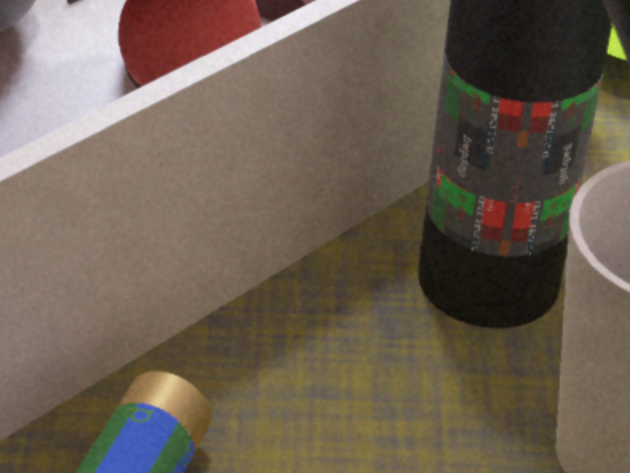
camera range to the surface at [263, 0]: 32.2 inches
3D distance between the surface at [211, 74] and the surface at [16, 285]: 4.0 inches
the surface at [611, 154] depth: 29.9 inches
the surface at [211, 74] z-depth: 23.3 inches
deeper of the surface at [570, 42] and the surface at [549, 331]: The surface at [549, 331]
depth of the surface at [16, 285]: 22.6 inches
